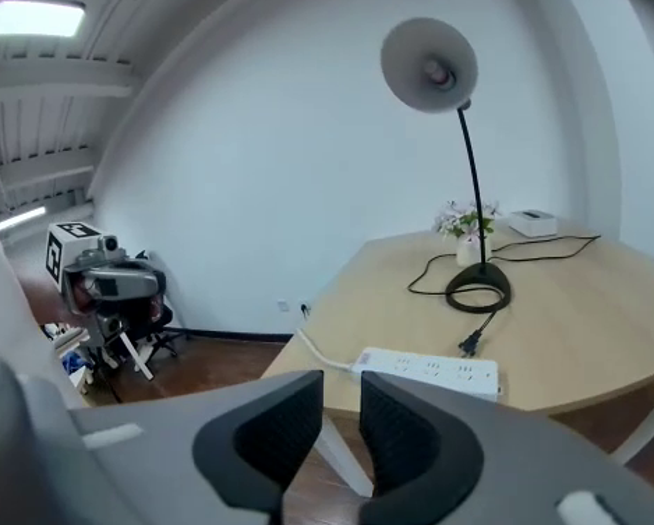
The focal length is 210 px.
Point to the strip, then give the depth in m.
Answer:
[430, 372], 0.237 m

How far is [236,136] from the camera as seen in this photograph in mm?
1221

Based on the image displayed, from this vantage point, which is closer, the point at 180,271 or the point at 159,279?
the point at 159,279

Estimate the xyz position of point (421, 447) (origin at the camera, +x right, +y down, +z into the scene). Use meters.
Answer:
(0.035, 0.071, 0.059)

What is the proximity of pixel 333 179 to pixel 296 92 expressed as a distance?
54.5cm

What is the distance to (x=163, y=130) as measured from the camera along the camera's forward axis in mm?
1435

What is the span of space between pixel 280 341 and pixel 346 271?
50.08 inches

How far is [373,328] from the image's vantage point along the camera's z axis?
413mm

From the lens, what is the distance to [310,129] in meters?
1.043

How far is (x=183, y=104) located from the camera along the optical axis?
127.1 centimetres

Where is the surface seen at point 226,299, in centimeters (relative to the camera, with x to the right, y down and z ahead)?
(-94.4, 34.2, 186.7)

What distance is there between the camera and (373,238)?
1.138 metres

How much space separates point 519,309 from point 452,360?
211 mm

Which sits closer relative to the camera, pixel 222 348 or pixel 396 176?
pixel 396 176

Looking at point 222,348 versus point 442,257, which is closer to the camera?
point 442,257

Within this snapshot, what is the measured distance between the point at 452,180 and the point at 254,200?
1179 millimetres

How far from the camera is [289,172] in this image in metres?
1.183

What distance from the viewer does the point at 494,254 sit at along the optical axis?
0.525 meters
